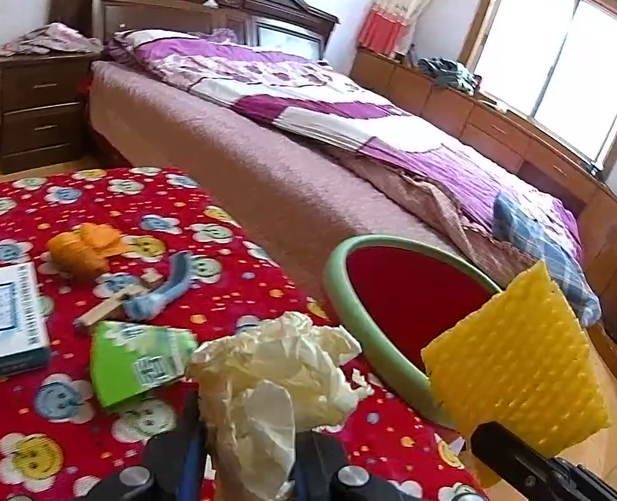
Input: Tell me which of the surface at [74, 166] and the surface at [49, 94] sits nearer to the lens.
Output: the surface at [49, 94]
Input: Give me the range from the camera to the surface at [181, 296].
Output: around 28.9cm
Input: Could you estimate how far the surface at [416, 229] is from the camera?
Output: around 85.2cm
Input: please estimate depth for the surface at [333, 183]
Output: around 91.6cm
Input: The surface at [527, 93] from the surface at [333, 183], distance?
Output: around 294.8cm
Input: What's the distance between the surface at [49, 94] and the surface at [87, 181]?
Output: around 132.1cm
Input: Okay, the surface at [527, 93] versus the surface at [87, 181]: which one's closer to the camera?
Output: the surface at [87, 181]
